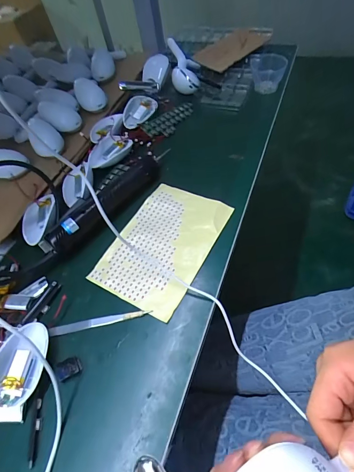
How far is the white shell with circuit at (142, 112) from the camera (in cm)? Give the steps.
Edges: (123, 111), (155, 111)
Real span across the view ≈ 6.0 cm
Span in the image = 155 - 123 = 32 px
Focal length ≈ 300 px
Distance = focal length · real span / span in the image = 300 · 6.0 / 32 = 56.2 cm
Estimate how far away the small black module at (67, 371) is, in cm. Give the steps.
Edges: (56, 375), (80, 362)
Real span across the view ≈ 3.0 cm
Span in the image = √((80 - 56)² + (375 - 362)²) = 27 px
Distance = focal length · real span / span in the image = 300 · 3.0 / 27 = 33.3 cm
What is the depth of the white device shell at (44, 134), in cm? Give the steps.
Edges: (43, 119), (43, 157)
Real span across the view ≈ 6.4 cm
Span in the image = 157 - 119 = 38 px
Distance = focal length · real span / span in the image = 300 · 6.4 / 38 = 50.5 cm
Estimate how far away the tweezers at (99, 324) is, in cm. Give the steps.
Edges: (48, 334), (150, 311)
Real span across the view ≈ 12.2 cm
Span in the image = √((150 - 48)² + (334 - 311)²) = 105 px
Distance = focal length · real span / span in the image = 300 · 12.2 / 105 = 34.9 cm
